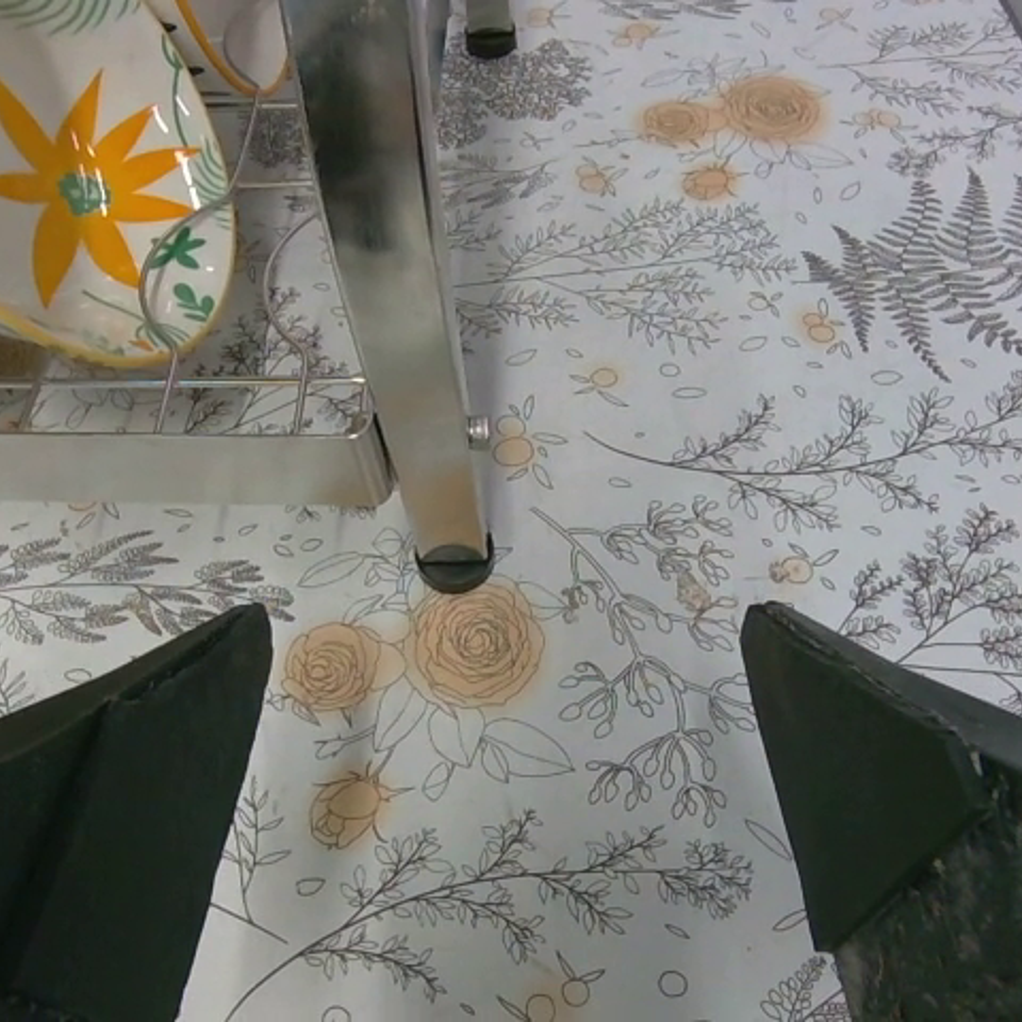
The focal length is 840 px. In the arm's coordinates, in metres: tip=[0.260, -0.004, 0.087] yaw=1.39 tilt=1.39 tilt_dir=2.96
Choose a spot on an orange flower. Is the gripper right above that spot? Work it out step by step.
Orange flower: pixel (84, 179)
Spot straight below the gripper: (522, 748)
Gap right in the image ≈ -0.134 m
Gap up in the image ≈ 0.162 m
Image right, in the arm's axes = (cos(yaw), sin(yaw)) = (cos(1.39), sin(1.39)) = (0.180, 0.984)
Image up, in the arm's axes = (-sin(yaw), cos(yaw)) = (-0.984, 0.180)
Move = gap right × image right + gap up × image up = -0.134 × (0.180, 0.984) + 0.162 × (-0.984, 0.180) = (-0.184, -0.103) m
New position = tip + move = (0.260, -0.004) + (-0.184, -0.103) = (0.076, -0.107) m
Length of the move = √((-0.184)² + (-0.103)²) = 0.211 m
Lined up (within 0.02 m)? 0.211 ≥ 0.02, so no
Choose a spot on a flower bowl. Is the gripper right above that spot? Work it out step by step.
Flower bowl: pixel (18, 147)
Spot straight below the gripper: (522, 748)
Gap right in the image ≈ -0.146 m
Gap up in the image ≈ 0.159 m
Image right, in the arm's axes = (cos(yaw), sin(yaw)) = (cos(1.39), sin(1.39)) = (0.180, 0.984)
Image up, in the arm's axes = (-sin(yaw), cos(yaw)) = (-0.984, 0.180)
Move = gap right × image right + gap up × image up = -0.146 × (0.180, 0.984) + 0.159 × (-0.984, 0.180) = (-0.183, -0.115) m
New position = tip + move = (0.260, -0.004) + (-0.183, -0.115) = (0.077, -0.119) m
Length of the move = √((-0.183)² + (-0.115)²) = 0.216 m
Lined up (within 0.02 m)? 0.216 ≥ 0.02, so no
